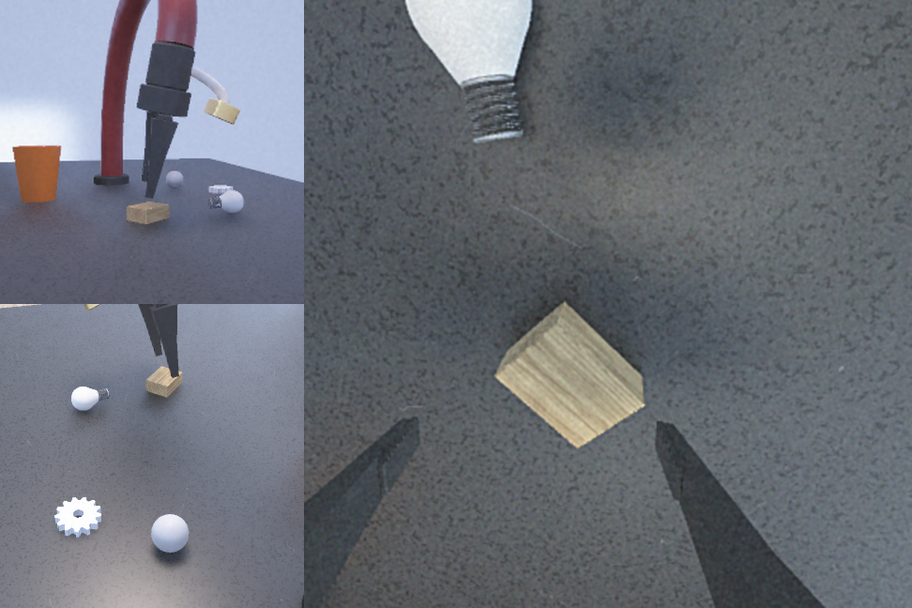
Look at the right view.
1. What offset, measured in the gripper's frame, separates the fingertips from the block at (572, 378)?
Right 13 millimeters, up 12 millimeters and forward 20 millimeters
